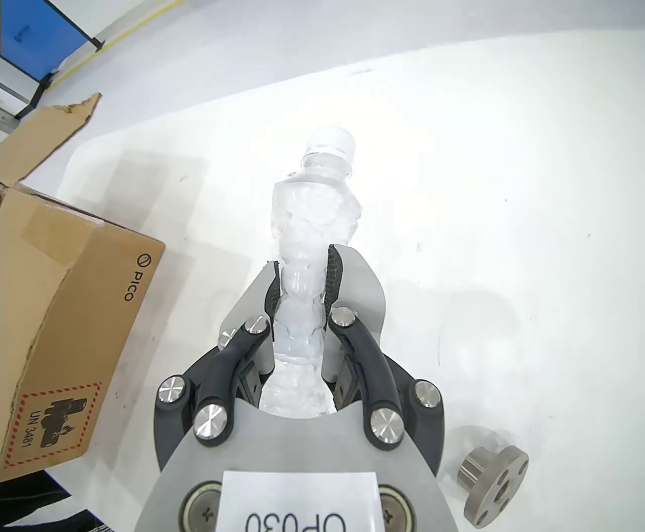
How much is the width of the small metal flange? ~37 mm
Can you tell how far the small metal flange is from the camera? ~128 mm
